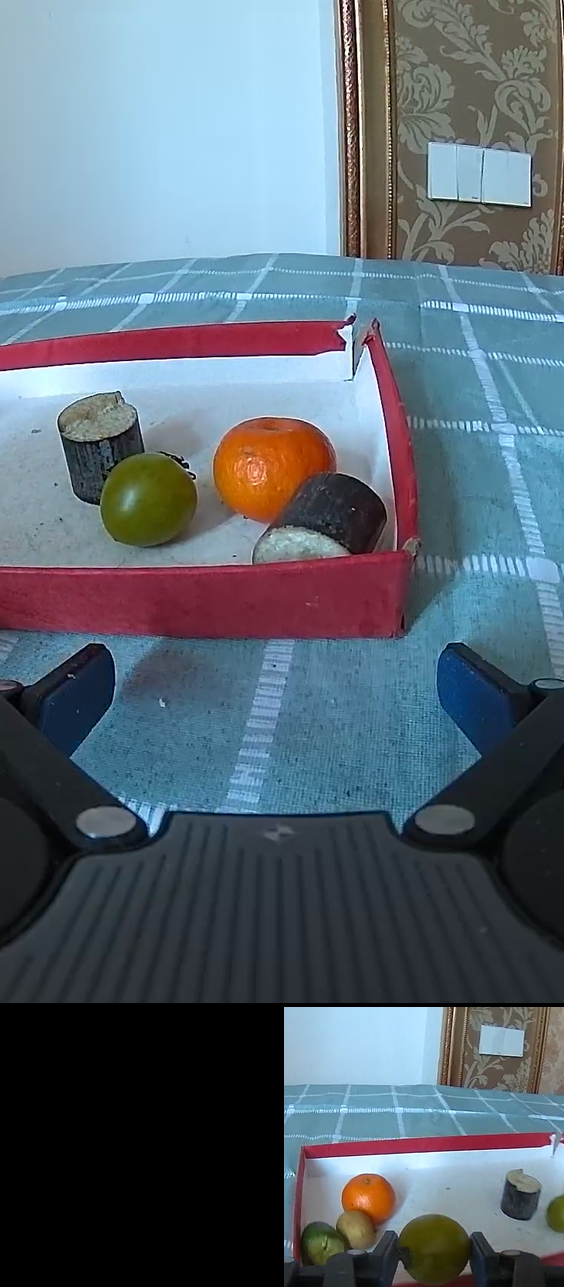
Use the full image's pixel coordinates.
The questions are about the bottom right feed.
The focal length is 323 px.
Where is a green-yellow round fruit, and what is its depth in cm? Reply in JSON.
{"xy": [434, 1248], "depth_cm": 13.2}
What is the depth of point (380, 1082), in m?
0.922
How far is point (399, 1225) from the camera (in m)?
0.261
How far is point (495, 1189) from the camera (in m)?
0.328
